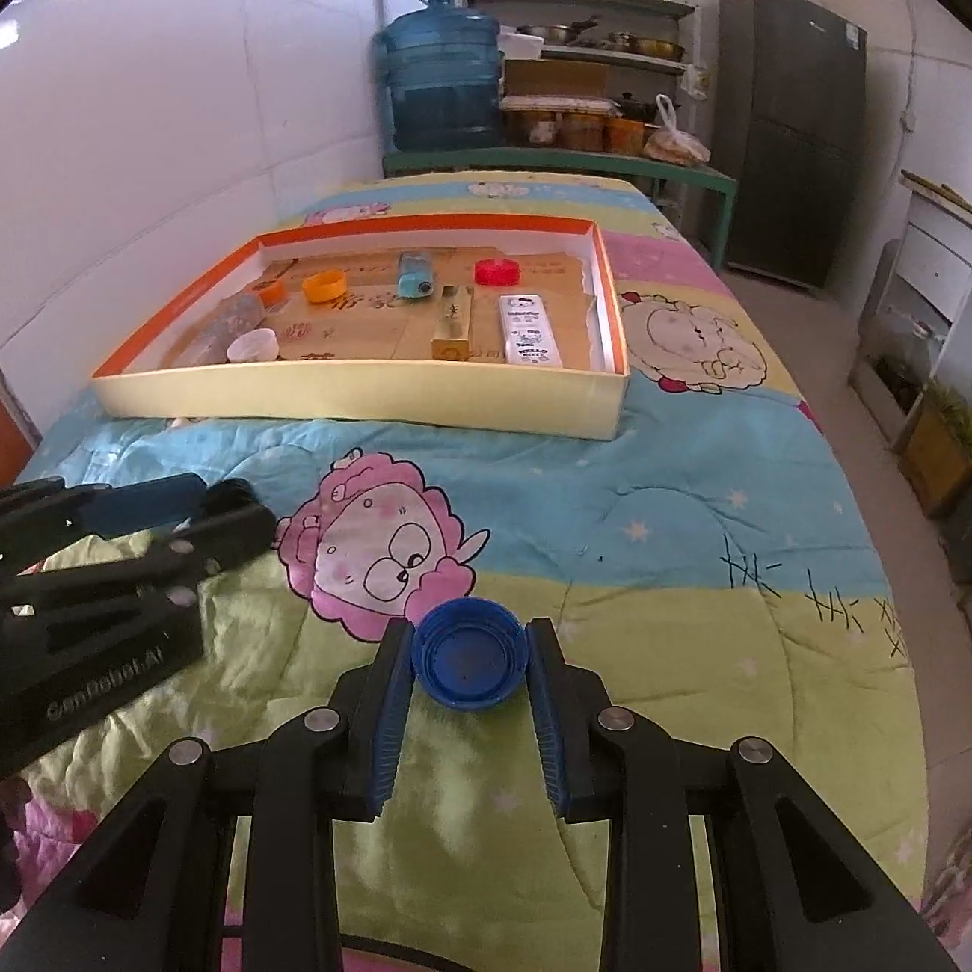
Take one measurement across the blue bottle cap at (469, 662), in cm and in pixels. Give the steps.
True size ≈ 3.0 cm
Edges: (467, 710), (473, 597)
Size in the image = sqrt((473 - 467)^2 + (710 - 597)^2) = 113 px
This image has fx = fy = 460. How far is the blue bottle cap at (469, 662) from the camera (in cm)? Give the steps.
Depth = focal length * true size / size in the image = 460 * 3.0 / 113 = 12.2 cm
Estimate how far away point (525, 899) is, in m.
0.086
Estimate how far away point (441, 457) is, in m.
0.181
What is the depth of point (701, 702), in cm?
11.7
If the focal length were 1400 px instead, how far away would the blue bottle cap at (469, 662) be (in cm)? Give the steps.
Depth = focal length * true size / size in the image = 1400 * 3.0 / 113 = 37.2 cm
